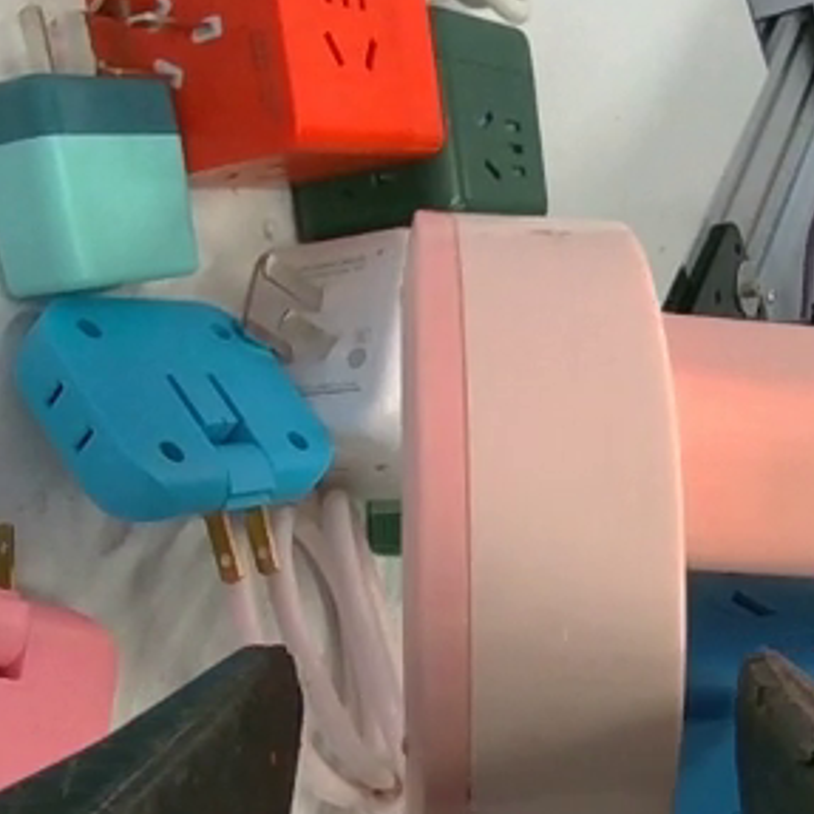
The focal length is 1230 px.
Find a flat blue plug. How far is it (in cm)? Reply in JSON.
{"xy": [168, 407], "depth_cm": 26.9}
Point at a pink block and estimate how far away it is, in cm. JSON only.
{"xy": [809, 446], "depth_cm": 15.9}
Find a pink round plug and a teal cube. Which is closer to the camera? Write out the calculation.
Pink round plug: pixel (540, 585), depth ≈ 13.7 cm
Teal cube: pixel (83, 180), depth ≈ 26.2 cm
Depths: 13.7 < 26.2
Closer to the camera: pink round plug
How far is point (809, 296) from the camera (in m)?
0.733
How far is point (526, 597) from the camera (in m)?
0.136
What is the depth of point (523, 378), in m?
0.143
